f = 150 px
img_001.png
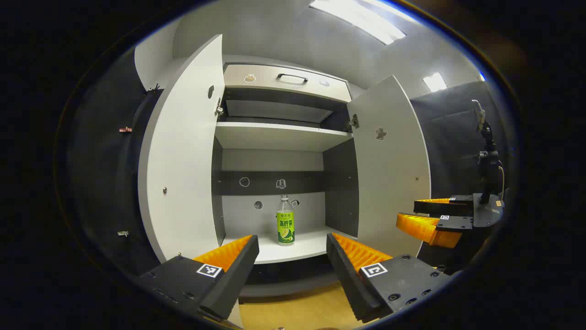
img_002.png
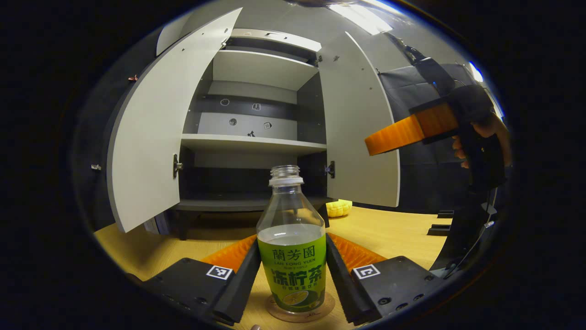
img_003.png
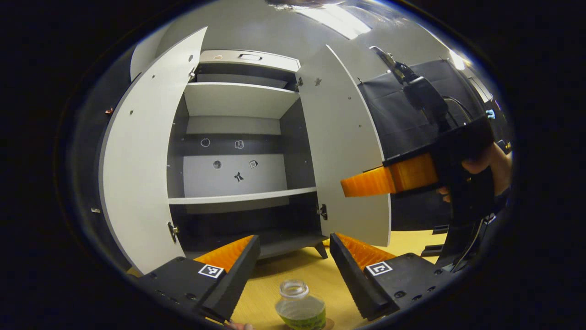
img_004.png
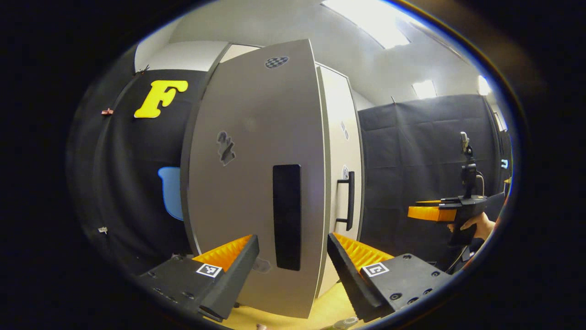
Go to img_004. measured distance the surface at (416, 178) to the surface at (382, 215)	432 mm
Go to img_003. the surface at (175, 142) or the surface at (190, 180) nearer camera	The surface at (175, 142)
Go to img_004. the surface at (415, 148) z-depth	836 mm
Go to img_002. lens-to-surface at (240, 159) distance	623 mm
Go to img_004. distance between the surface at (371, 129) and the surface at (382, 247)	1184 mm
